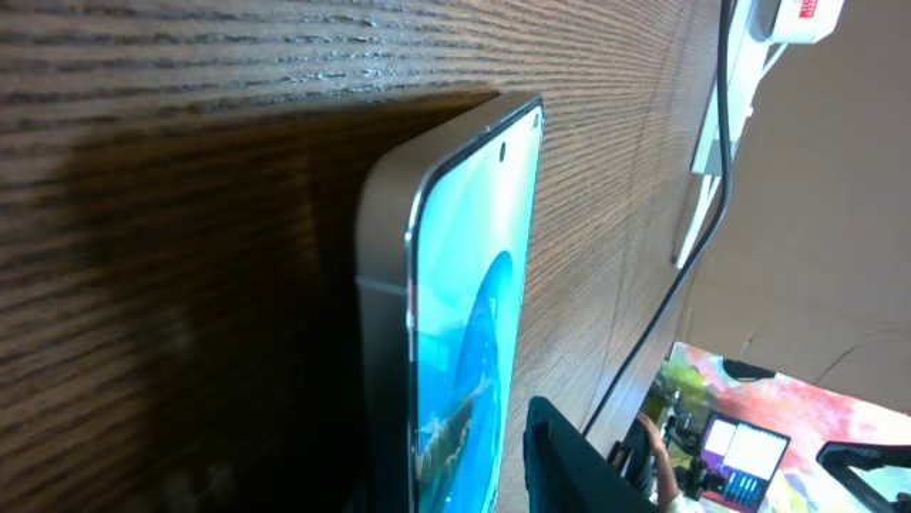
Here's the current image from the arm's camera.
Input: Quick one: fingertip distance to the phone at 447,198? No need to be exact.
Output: 0.05 meters
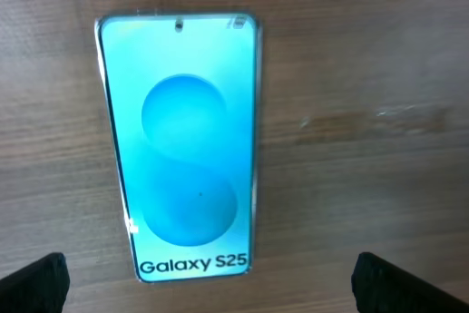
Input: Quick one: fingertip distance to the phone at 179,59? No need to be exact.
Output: 0.09 meters
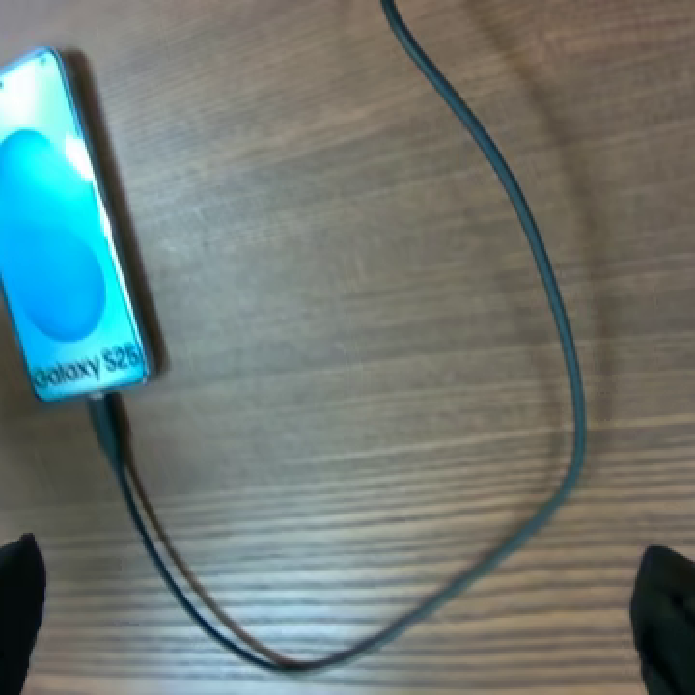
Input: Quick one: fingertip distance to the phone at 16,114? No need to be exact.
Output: 0.26 meters
